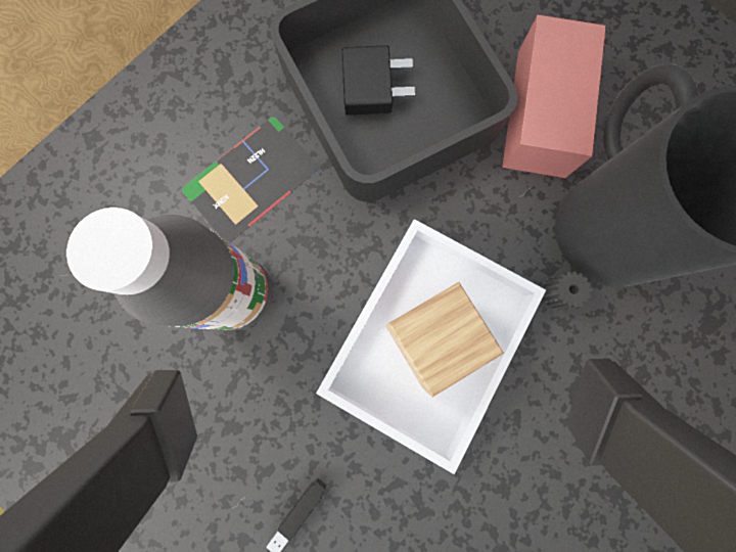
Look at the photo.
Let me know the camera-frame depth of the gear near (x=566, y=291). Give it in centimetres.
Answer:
25.9 cm
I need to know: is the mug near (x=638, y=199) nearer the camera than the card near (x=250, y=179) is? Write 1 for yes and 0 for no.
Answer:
1
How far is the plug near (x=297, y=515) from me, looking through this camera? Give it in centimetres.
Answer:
25.1 cm
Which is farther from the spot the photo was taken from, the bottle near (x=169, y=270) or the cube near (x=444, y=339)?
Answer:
the cube
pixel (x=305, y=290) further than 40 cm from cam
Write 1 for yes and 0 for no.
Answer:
0
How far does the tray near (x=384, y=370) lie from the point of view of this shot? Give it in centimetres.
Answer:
27.2 cm
